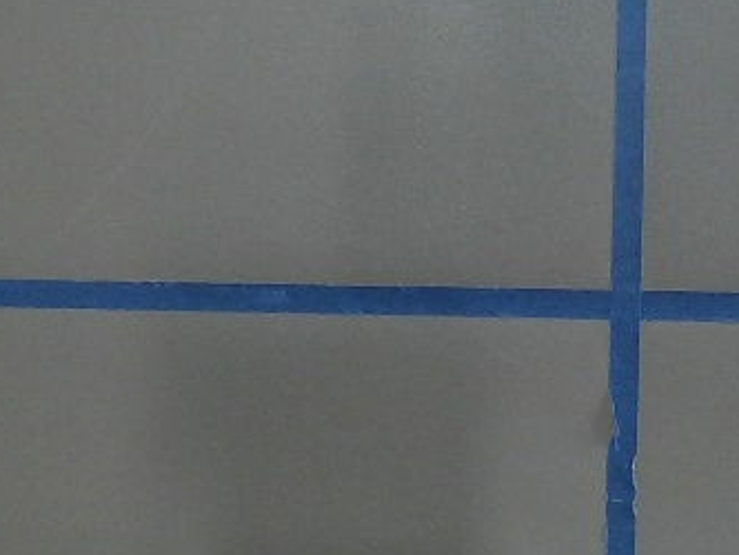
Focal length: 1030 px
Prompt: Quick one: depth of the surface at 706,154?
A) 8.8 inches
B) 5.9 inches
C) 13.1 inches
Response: C)

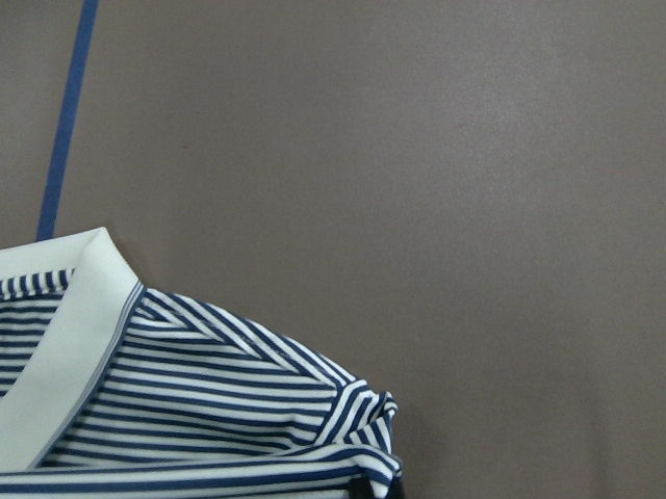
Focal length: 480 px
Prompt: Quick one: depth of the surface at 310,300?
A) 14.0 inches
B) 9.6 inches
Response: B)

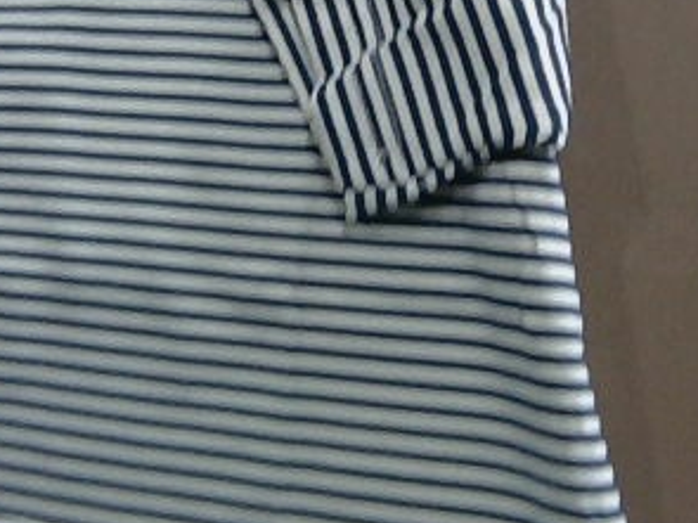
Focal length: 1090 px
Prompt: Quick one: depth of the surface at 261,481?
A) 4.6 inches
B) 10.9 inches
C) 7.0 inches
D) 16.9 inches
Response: B)

